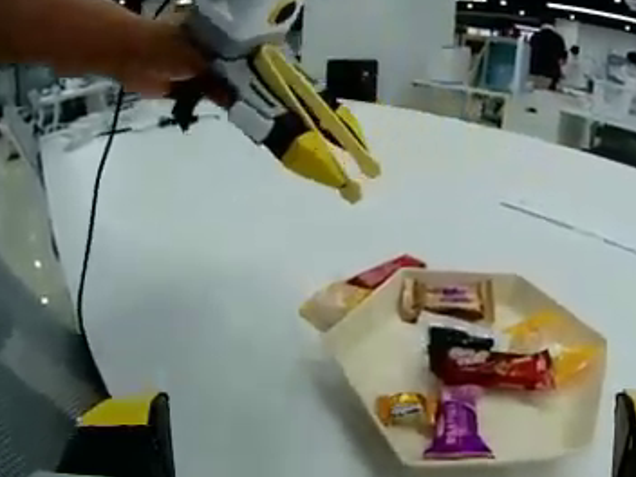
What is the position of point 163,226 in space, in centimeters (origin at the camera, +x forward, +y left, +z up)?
(50.7, 21.9, 1.5)

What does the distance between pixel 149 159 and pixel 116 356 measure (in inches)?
24.90

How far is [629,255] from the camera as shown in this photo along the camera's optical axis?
0.395m

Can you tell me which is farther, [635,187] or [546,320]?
[635,187]

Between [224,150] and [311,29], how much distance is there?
2.811 m

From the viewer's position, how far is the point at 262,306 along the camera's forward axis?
1.158ft

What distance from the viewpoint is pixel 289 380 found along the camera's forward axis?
272 mm

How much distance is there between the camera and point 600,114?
69.76 inches

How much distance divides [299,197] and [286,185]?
6.1cm

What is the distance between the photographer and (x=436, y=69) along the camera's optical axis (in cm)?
255.2

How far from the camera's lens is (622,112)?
1.654 m

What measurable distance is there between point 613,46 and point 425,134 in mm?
5998

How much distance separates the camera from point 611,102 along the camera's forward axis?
1681mm

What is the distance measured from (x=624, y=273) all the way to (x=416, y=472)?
371 millimetres

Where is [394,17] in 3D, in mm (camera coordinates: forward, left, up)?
(2587, -529, 1738)

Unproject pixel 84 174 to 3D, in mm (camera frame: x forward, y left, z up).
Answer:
(756, 551, 139)

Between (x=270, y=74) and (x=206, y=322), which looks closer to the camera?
(x=270, y=74)

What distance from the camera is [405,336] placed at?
0.301 m

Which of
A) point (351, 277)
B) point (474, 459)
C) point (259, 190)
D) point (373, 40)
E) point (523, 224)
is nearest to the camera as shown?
point (474, 459)

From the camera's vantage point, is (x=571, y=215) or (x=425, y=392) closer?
(x=425, y=392)

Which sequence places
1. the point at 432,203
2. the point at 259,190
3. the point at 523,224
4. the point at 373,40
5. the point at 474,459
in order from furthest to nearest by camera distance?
the point at 373,40 → the point at 259,190 → the point at 432,203 → the point at 523,224 → the point at 474,459

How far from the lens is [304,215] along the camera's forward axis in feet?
1.721

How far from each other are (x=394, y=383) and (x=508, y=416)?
8.5cm
